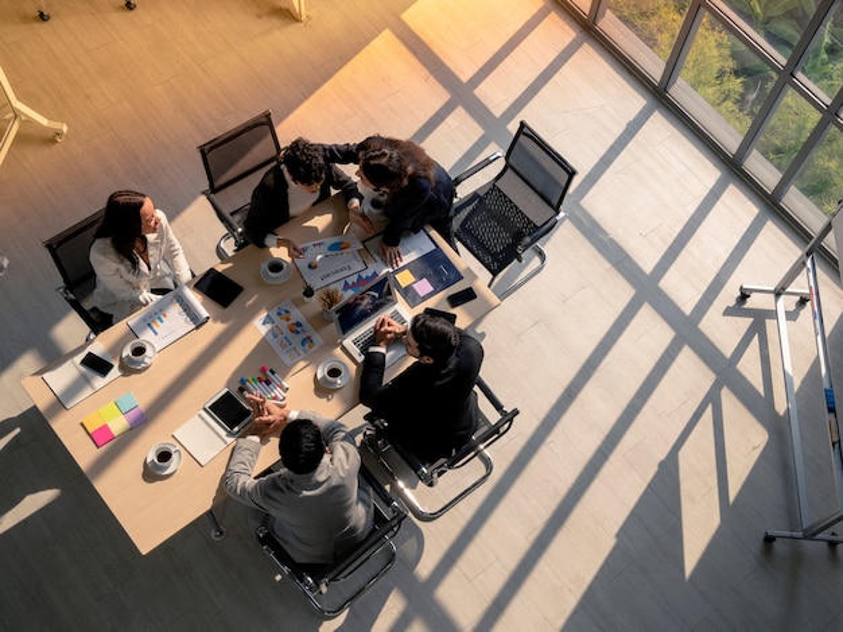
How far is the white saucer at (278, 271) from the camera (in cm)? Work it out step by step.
Edges: (260, 271), (292, 271)
Real span parallel to the image plane ≈ 15.3 cm
Span in the image = 292 - 260 = 32 px
Focal length ≈ 900 px
Depth = focal length · real span / span in the image = 900 · 15.3 / 32 = 430.3 cm
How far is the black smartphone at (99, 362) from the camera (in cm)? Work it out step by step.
Edges: (83, 356), (111, 371)
Real span parallel to the image plane ≈ 13.9 cm
Span in the image = √((111 - 83)² + (371 - 356)²) = 32 px
Depth = focal length · real span / span in the image = 900 · 13.9 / 32 = 390.9 cm
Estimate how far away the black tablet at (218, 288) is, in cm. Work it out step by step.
Edges: (200, 275), (235, 299)
Real span parallel to the image plane ≈ 19.8 cm
Span in the image = √((235 - 200)² + (299 - 275)²) = 42 px
Depth = focal length · real span / span in the image = 900 · 19.8 / 42 = 424.3 cm
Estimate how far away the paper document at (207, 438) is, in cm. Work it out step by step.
Edges: (187, 420), (219, 453)
Real span parallel to the image plane ≈ 19.9 cm
Span in the image = √((219 - 187)² + (453 - 420)²) = 46 px
Depth = focal length · real span / span in the image = 900 · 19.9 / 46 = 389.3 cm
